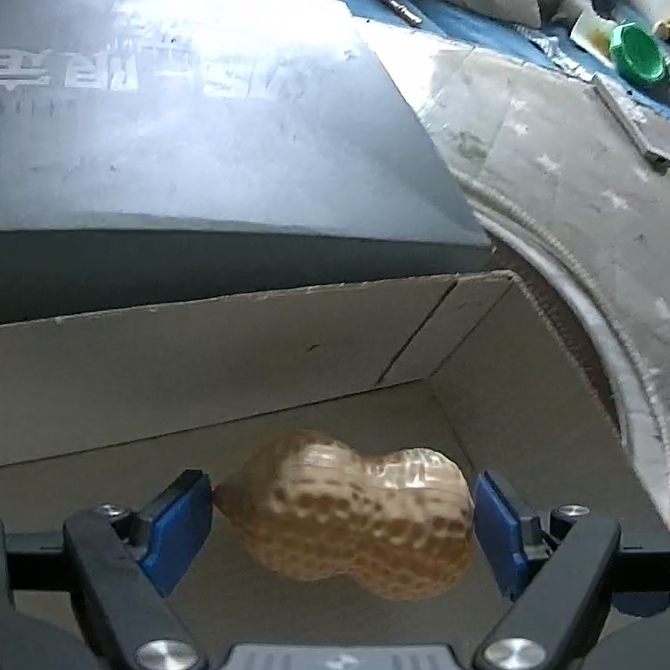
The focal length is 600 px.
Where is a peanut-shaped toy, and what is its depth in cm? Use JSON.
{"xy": [358, 520], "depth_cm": 13.8}
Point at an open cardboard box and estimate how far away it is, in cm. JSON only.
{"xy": [11, 400], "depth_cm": 13.9}
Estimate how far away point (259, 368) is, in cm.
18.3
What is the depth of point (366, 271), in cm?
18.8
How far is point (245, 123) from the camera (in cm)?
19.5
